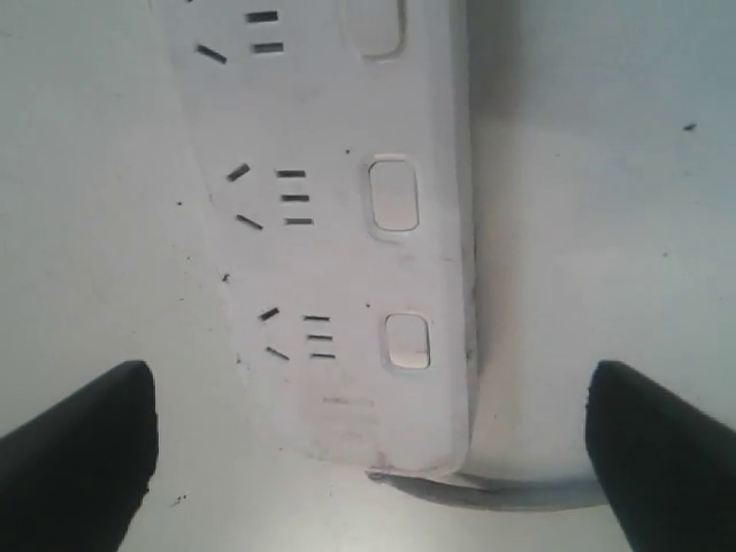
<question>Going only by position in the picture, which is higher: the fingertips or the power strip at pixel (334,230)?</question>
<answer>The power strip at pixel (334,230) is higher in the picture.</answer>
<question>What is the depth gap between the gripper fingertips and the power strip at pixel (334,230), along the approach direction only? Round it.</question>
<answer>Along where the gripper points, the separation between its tips and the power strip at pixel (334,230) is 0.03 m.</answer>
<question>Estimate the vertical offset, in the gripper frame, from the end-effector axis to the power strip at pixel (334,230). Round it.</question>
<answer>The up/down move of the end effector in its own frame that lines it up with the power strip at pixel (334,230) is 0.03 m up.</answer>
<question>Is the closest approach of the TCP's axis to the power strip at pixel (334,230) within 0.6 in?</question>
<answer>no</answer>
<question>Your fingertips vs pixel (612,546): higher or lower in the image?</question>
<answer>In the image, the fingertips appear higher than pixel (612,546).</answer>
